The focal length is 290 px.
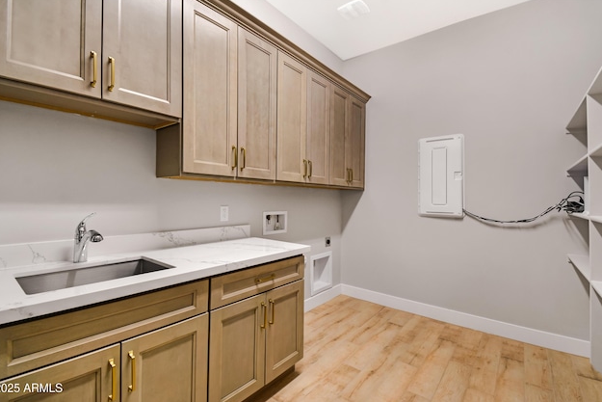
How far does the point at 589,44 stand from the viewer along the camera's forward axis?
7.32 feet

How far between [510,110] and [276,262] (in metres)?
2.45

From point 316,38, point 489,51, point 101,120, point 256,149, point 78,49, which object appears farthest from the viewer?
point 316,38

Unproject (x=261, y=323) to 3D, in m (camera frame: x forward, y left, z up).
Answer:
(1.66, 0.23, -0.71)

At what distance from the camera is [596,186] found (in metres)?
1.62

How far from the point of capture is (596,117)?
167 cm

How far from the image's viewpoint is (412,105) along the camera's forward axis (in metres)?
3.03

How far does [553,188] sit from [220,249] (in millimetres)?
2677

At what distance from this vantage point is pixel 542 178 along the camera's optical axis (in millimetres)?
2389

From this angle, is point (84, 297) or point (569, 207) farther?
point (569, 207)

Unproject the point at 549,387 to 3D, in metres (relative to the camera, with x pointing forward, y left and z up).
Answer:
(1.87, -1.63, -1.22)

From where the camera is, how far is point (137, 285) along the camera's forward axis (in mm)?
1111

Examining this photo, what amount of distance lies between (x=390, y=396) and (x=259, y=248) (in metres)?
1.23

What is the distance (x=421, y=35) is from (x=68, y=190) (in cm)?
334

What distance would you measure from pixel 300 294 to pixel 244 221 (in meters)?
0.79

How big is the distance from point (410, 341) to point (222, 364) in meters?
1.70

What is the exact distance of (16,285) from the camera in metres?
1.05

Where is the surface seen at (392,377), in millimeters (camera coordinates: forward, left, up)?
(1954, -627, -1208)

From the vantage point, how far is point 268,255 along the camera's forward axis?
65.6 inches

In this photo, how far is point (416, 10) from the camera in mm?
2606

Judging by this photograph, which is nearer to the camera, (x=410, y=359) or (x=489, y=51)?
(x=410, y=359)

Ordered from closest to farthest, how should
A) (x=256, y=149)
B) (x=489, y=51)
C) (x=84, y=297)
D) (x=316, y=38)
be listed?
(x=84, y=297)
(x=256, y=149)
(x=489, y=51)
(x=316, y=38)

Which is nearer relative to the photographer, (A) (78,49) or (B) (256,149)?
(A) (78,49)
